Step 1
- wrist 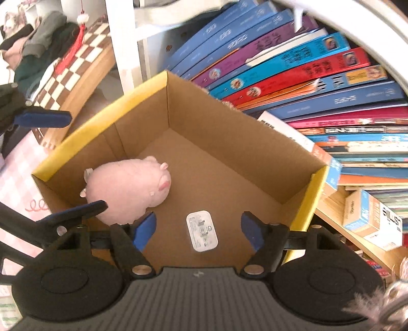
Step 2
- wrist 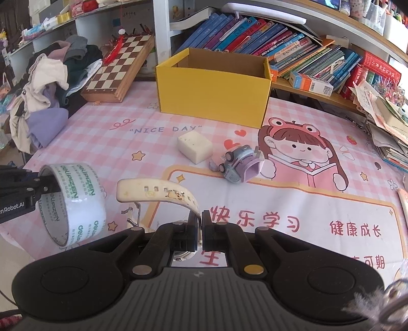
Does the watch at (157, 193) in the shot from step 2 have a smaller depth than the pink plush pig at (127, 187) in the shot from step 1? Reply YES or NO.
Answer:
YES
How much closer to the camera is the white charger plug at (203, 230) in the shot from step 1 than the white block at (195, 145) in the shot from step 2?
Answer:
12.1cm
